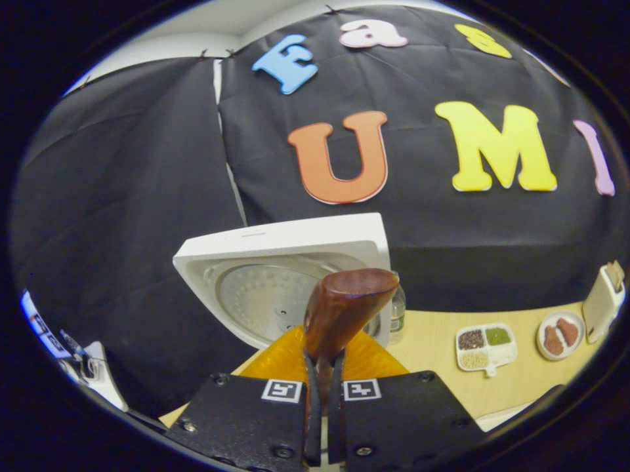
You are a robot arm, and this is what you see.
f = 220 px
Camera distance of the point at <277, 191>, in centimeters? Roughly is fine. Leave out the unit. 67
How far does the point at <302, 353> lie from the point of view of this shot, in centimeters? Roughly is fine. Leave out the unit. 10
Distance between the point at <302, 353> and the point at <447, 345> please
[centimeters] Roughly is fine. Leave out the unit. 49
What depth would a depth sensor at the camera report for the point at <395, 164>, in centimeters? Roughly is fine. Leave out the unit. 52
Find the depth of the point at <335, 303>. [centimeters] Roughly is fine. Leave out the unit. 7
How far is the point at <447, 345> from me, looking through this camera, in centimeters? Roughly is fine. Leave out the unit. 37
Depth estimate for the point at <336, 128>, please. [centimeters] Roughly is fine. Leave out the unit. 53
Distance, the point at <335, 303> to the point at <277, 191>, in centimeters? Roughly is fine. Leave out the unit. 64
